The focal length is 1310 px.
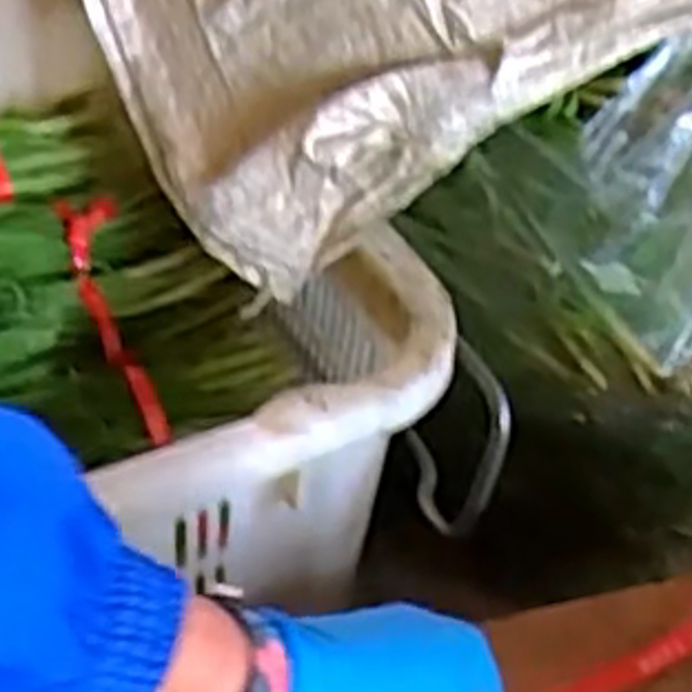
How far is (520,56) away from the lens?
2.019 feet

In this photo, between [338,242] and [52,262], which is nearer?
[338,242]

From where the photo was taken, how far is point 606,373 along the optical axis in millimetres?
696

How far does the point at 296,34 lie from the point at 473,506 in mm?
264

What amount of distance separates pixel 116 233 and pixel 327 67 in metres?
0.244

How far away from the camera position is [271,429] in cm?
58.5

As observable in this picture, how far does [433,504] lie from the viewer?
2.298ft

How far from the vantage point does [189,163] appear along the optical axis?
0.709 metres

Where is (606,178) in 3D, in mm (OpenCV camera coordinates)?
(125, -81, 633)

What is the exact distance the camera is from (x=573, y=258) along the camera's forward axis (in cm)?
65.8

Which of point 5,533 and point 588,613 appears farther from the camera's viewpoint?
point 588,613

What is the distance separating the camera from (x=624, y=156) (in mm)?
629

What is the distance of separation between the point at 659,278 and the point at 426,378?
0.129m

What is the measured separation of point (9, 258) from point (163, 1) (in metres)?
0.185

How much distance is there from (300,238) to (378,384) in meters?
0.107

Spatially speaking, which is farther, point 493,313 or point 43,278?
point 43,278

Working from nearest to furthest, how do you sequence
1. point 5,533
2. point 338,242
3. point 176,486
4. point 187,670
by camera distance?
point 5,533 → point 187,670 → point 176,486 → point 338,242

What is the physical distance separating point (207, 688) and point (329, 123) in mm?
371

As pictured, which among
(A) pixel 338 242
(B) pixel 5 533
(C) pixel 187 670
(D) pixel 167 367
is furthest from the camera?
(D) pixel 167 367

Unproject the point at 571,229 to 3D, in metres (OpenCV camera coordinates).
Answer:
(0.111, -0.058, 0.651)

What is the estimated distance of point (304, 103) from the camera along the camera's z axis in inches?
26.36

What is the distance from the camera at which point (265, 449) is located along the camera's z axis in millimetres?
581

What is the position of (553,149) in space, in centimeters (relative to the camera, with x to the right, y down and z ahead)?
(10.1, -9.6, 63.7)
